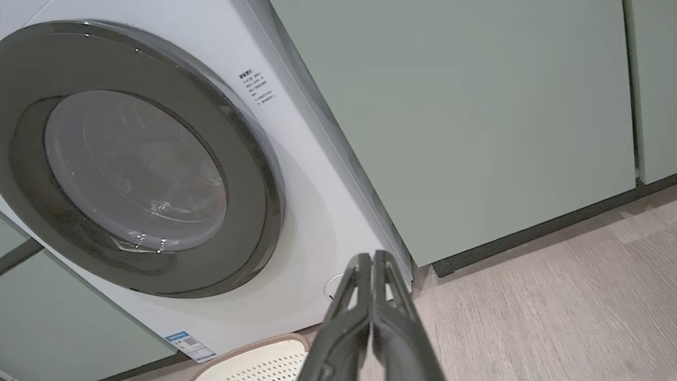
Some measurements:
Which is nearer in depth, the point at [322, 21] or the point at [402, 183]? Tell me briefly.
The point at [322, 21], I think.

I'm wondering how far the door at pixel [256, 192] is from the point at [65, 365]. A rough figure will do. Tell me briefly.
Approximately 87 cm.

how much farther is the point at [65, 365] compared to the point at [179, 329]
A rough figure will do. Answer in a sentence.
Depth difference is 13 cm.

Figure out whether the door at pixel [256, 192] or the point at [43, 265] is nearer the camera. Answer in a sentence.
That's the door at pixel [256, 192].

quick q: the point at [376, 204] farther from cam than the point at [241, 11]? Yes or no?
yes

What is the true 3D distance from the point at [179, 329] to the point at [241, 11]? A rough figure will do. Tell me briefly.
Straight line: 71 cm.

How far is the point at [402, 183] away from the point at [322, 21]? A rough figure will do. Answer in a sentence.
They're about 27 cm apart.

